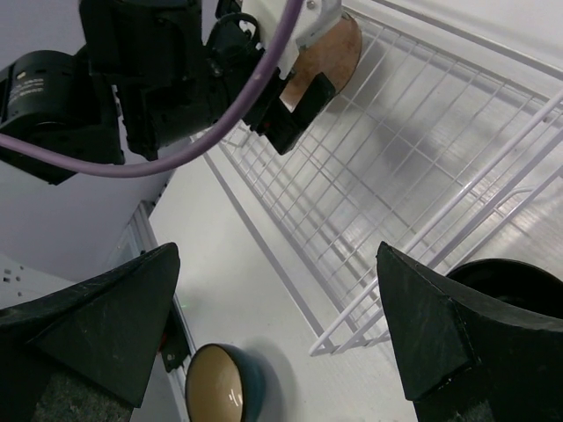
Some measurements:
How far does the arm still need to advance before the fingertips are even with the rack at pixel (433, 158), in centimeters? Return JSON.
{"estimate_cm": 19.8}
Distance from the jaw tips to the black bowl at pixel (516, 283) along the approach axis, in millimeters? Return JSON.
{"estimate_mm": 48}
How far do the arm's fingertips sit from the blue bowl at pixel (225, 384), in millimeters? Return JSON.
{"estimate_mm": 421}
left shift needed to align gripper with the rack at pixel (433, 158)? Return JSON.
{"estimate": false}
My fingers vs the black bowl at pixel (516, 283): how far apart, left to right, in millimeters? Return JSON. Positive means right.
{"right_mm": 184}
